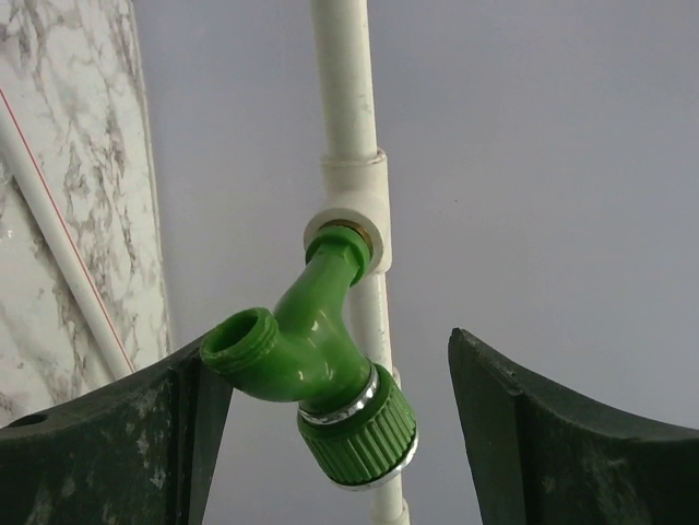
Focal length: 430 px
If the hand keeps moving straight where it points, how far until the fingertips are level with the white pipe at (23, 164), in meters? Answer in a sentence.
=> The gripper's remaining advance to be level with the white pipe at (23, 164) is 0.275m.
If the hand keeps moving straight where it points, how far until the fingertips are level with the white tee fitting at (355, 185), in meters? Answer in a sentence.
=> The gripper's remaining advance to be level with the white tee fitting at (355, 185) is 0.077m.
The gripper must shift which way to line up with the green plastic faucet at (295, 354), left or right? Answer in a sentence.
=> In the photo, the green plastic faucet at (295, 354) is found to the left of the gripper.
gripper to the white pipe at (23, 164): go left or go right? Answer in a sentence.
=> With respect to the fingers, the white pipe at (23, 164) is located on the left.
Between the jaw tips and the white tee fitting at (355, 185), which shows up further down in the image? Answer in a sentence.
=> In the image, the jaw tips appear further down.
